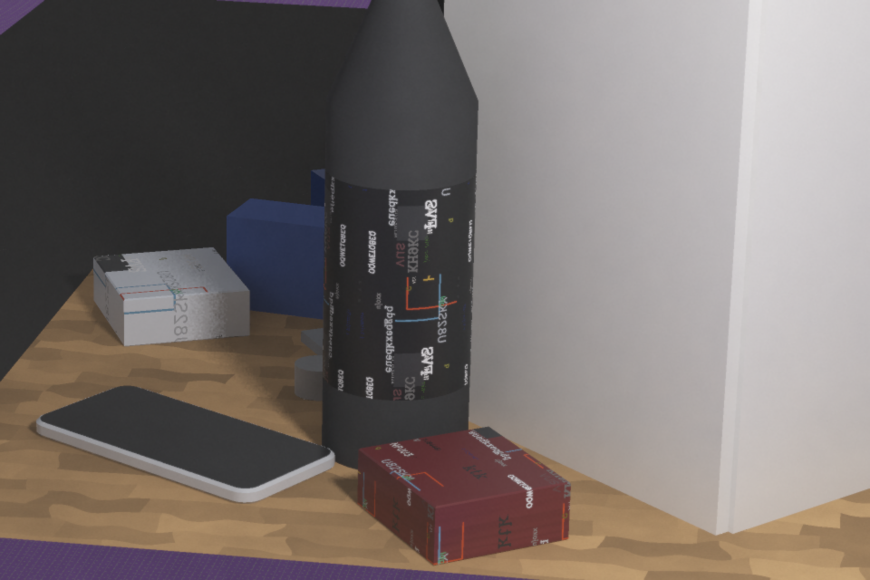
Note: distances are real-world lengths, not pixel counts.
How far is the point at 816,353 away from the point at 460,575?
5.758 feet

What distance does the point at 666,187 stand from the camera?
4.281 ft

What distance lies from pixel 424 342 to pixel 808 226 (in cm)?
20.2

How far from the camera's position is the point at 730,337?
50.86 inches

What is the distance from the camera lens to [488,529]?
1.289 m

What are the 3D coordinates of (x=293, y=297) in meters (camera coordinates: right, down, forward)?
(-0.084, 0.005, 1.611)

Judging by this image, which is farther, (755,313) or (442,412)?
(442,412)

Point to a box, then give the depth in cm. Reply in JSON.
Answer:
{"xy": [463, 495], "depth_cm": 128.5}

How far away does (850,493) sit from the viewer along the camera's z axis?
137.5 cm

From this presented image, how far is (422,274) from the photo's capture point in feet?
4.443

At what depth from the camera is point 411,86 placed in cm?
132.9

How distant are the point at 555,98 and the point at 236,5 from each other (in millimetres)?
1080

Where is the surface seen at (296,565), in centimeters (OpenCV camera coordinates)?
(-15.5, 30.9, 306.8)

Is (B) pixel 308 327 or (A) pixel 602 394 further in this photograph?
(B) pixel 308 327

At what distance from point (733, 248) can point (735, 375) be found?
65mm

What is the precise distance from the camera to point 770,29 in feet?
4.095

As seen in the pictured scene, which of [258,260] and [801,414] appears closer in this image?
[801,414]

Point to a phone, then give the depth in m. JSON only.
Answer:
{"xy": [187, 443], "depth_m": 1.397}

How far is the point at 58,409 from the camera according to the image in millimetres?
1438
